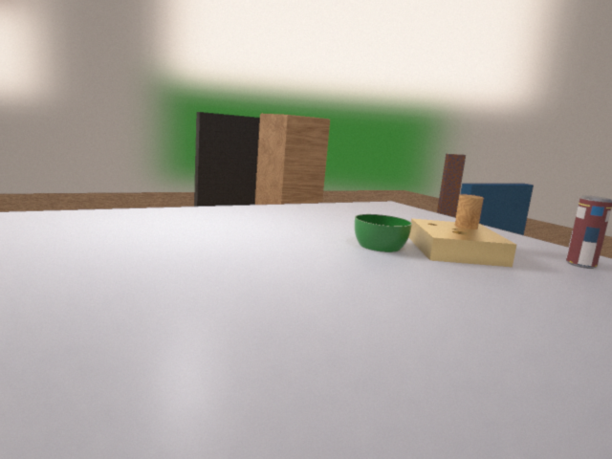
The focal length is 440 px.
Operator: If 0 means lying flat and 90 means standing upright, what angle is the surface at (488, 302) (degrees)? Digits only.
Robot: 0
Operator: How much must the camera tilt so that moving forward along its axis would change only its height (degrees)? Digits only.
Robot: 77
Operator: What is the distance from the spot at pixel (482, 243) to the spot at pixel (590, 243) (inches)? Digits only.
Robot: 8.6
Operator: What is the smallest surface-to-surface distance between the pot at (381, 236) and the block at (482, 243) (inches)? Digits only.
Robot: 1.0
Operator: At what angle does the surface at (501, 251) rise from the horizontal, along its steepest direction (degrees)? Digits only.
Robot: 90
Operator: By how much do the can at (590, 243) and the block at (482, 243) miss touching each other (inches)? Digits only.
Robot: 5.3
